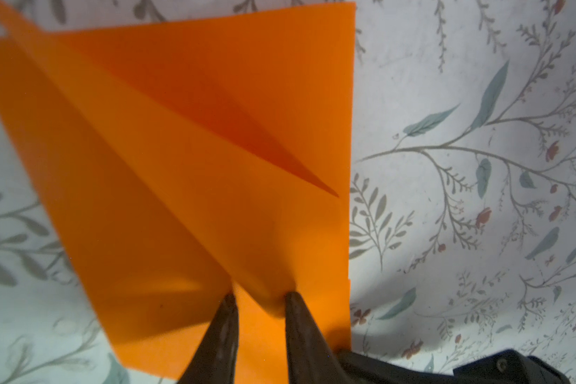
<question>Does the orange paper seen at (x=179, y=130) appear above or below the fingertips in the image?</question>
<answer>above</answer>
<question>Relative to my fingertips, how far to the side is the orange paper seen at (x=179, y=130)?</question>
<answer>left 0.023 m</answer>
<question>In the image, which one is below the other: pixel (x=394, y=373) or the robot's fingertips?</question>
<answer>pixel (x=394, y=373)</answer>
